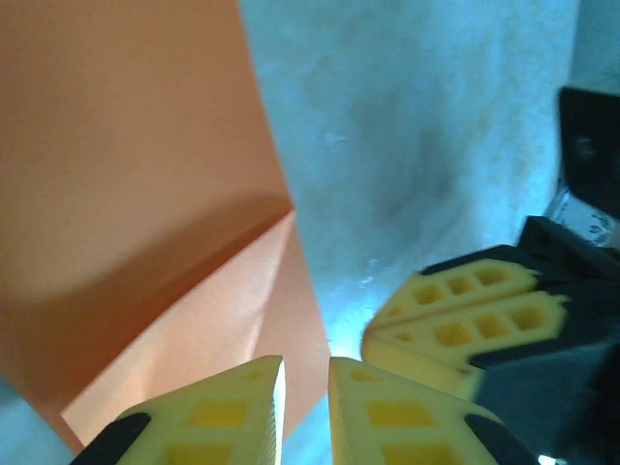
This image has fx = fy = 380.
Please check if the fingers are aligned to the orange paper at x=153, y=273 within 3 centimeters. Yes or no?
no
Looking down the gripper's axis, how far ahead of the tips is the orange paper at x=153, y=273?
0.9 inches more.
